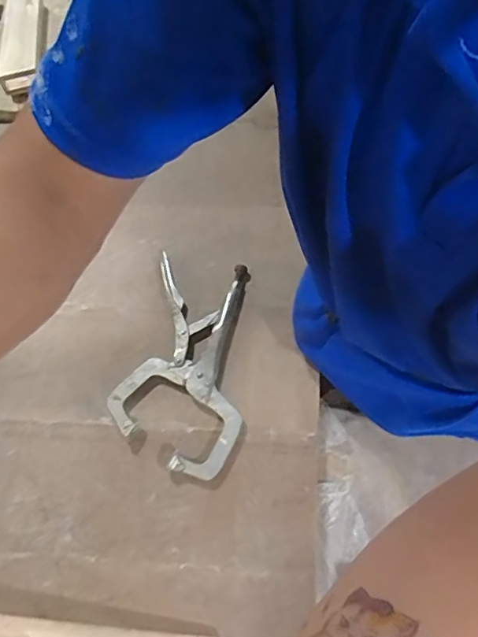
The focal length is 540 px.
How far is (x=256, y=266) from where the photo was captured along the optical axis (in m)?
0.752

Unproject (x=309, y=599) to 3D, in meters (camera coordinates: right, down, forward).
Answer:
(0.081, 0.321, 0.616)

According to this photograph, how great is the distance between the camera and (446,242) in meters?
0.279

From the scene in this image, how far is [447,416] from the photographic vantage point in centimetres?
56.2

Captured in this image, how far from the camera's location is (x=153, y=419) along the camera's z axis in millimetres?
694

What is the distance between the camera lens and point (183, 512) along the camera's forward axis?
653 millimetres

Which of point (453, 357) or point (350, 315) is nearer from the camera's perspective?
point (453, 357)

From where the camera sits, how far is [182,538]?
2.101ft

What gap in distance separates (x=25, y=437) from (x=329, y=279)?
1.559 ft

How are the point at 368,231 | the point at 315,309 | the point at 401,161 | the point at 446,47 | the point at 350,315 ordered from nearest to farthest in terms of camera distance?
the point at 446,47, the point at 401,161, the point at 368,231, the point at 350,315, the point at 315,309

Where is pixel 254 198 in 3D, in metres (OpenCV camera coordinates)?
(0.023, -0.173, 0.774)

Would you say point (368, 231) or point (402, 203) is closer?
point (402, 203)

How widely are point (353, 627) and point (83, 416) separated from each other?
53.9 cm

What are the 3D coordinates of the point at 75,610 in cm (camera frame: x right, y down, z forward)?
(-19.0, 33.9, 62.7)

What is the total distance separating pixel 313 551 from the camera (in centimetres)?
64.3

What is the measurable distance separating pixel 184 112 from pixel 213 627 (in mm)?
554

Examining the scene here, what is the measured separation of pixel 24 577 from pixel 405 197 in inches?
24.67

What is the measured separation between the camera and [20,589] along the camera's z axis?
641 millimetres

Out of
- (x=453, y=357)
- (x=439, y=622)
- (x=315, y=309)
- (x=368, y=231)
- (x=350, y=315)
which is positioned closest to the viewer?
(x=439, y=622)

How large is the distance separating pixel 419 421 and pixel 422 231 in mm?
370

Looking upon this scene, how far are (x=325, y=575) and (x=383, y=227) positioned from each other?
1.582ft

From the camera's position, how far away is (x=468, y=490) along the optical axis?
0.293 metres

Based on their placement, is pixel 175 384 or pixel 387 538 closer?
pixel 387 538
